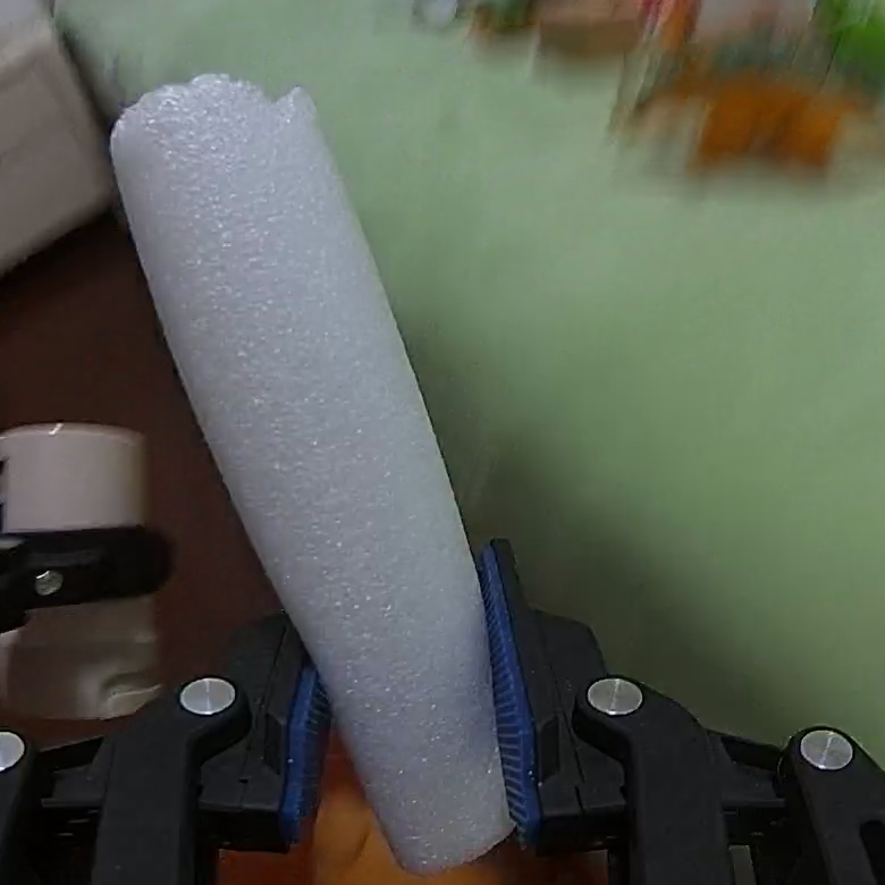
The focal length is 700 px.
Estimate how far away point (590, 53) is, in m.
0.258
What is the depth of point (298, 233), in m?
0.085
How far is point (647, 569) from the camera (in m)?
0.133
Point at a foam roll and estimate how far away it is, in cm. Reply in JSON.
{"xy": [253, 253], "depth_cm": 8.3}
